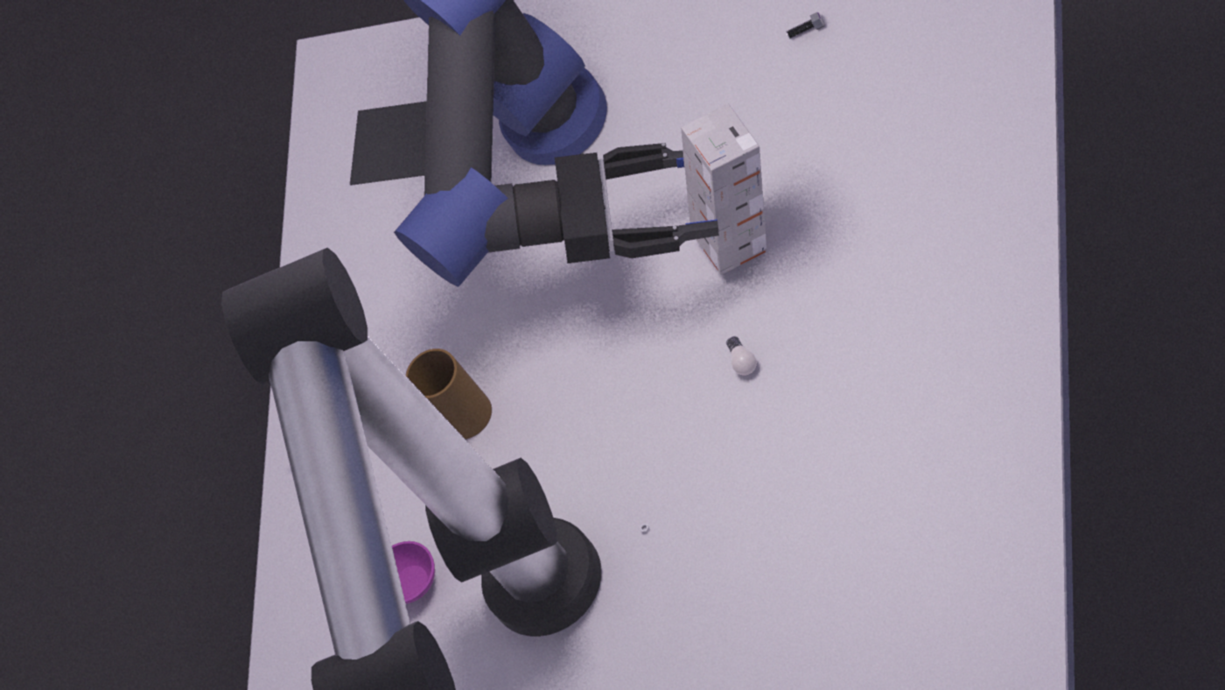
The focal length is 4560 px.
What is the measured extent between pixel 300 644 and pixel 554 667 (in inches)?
13.18

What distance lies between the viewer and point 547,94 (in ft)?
18.020

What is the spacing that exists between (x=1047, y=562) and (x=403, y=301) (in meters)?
0.937

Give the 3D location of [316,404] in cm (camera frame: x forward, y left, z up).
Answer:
(464.6, 30.2, -6.0)

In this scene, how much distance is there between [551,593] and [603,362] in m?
0.320

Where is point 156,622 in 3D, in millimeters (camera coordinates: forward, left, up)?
(6265, 627, -381)

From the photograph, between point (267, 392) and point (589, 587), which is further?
point (267, 392)

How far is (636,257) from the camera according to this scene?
5.299 m

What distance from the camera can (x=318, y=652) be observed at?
5378 millimetres

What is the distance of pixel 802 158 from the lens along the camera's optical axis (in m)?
5.455

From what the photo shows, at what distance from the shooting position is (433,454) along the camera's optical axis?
494.3 centimetres

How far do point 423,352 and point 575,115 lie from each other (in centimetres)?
38.3

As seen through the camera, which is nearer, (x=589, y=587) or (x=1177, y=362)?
(x=589, y=587)

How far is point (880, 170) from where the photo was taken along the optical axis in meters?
5.406

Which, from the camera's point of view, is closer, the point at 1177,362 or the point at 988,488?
the point at 988,488

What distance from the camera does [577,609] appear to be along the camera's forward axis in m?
5.250

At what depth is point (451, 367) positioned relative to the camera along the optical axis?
5.416 m
